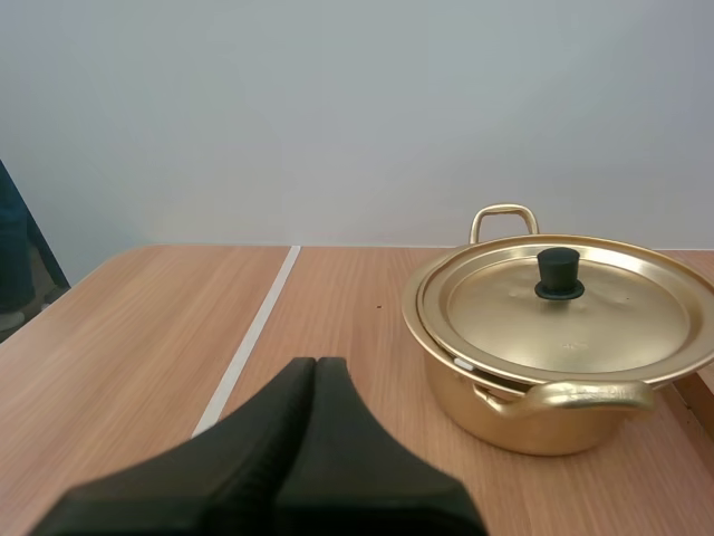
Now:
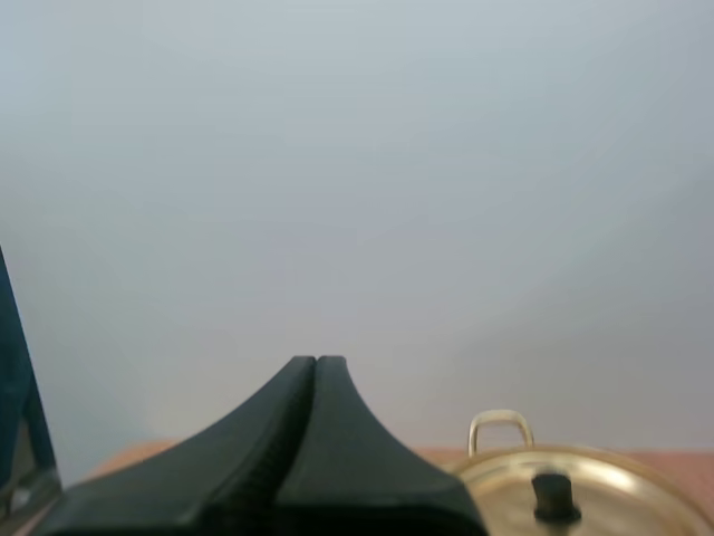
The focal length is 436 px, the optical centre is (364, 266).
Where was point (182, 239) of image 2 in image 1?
[139, 11]
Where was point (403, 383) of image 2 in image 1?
[402, 184]
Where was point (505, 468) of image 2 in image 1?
[508, 254]
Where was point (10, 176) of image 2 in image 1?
out of view
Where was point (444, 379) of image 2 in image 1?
[447, 178]
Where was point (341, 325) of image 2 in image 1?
[335, 118]
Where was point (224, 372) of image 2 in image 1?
[212, 175]
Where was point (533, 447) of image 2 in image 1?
[538, 234]
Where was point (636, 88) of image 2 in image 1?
out of view
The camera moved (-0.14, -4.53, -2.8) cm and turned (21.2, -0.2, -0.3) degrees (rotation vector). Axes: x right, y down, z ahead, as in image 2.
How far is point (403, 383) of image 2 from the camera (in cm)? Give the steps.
Match in image 1: (402, 184)
Lens distortion: small
With the camera's turn undone = (402, 184) rotated by (-21.2, 0.2, 0.3) degrees = (404, 347)
Parallax in y = 347 - 383 = -36 px
Pixels from centre = 347 - 266 = 81 px
Depth = (focal length × move down - pixels from centre × move ahead) / parallax = (436 × (-4.53) - 81 × (-2.8)) / (-36) = (-1975.08 - (-226.8)) / (-36) = -1748.28 / (-36) = 48.6 cm
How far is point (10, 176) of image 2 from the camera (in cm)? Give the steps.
Match in image 1: out of view, so can't triangulate
Estimated depth ≈ 48.4 cm
